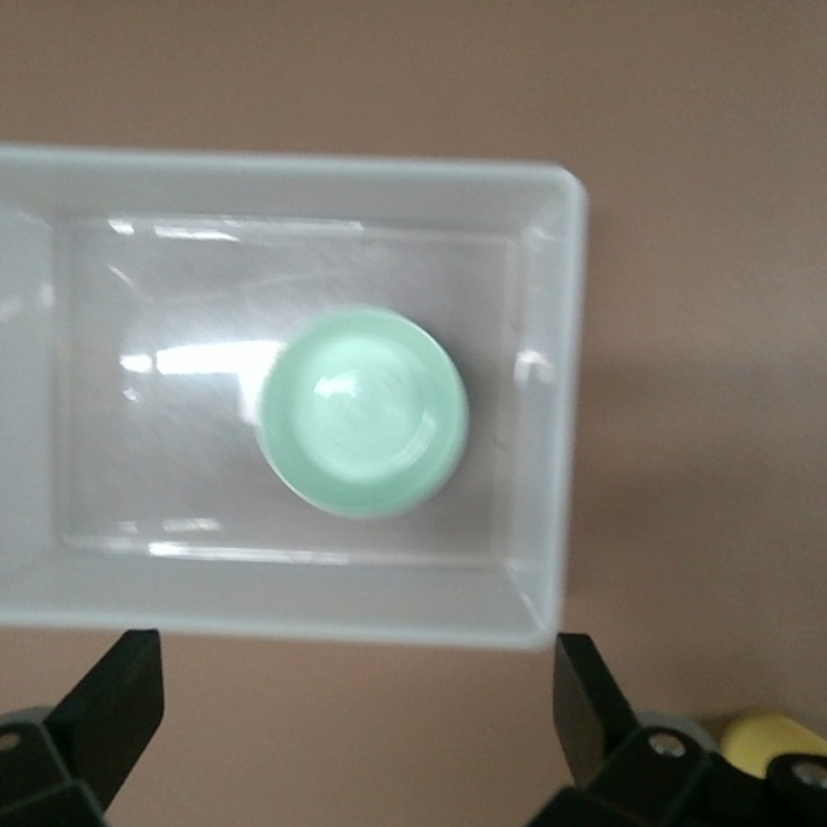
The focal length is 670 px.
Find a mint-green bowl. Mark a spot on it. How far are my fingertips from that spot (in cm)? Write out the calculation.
Where the fingertips would meet: pixel (358, 673), depth ~ 16.4 cm
Mint-green bowl: pixel (362, 417), depth ~ 42.2 cm
Ahead = object depth - fingertip depth = 42.2 - 16.4 = 25.8 cm
Right of the fingertips ~ -1.3 cm
Down from the fingertips ~ -6.4 cm
Straight-line distance = sqrt(ahead**2 + right**2 + down**2) = sqrt(25.8**2 + (-1.3)**2 + (-6.4)**2) = 26.6 cm
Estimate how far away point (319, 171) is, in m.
0.33
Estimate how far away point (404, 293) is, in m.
0.42
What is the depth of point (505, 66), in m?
0.41
